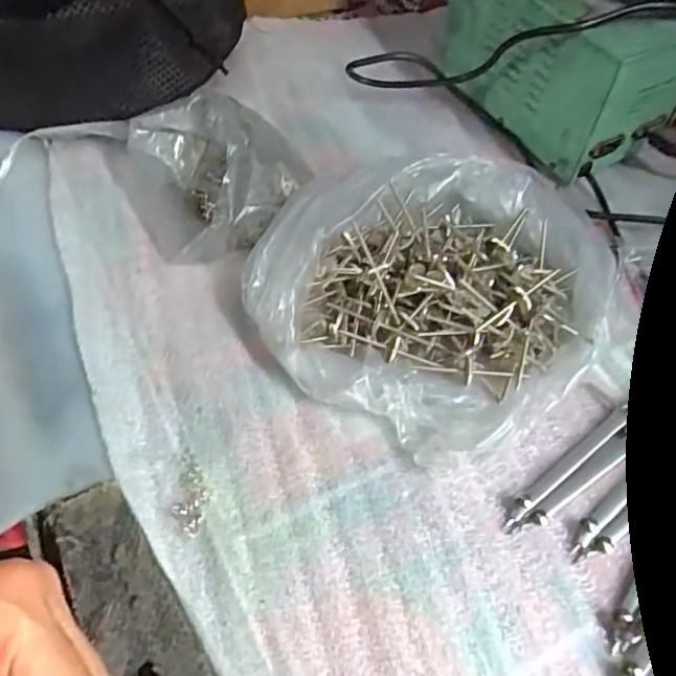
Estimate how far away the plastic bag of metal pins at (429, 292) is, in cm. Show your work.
Edge pixels: (241, 299), (615, 299)
Actual size ≈ 21.0 cm
Size in pixels = 615 − 241 = 374 px
Focal length ≈ 640 px
Distance from the camera = focal length × actual size / size in pixels = 640 × 21.0 / 374 = 35.9 cm
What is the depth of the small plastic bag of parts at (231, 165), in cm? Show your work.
Edge pixels: (185, 98), (252, 247)
Actual size ≈ 10.4 cm
Size in pixels = √((252 − 185)² + (247 − 98)²) = 163 px
Distance from the camera = focal length × actual size / size in pixels = 640 × 10.4 / 163 = 40.8 cm
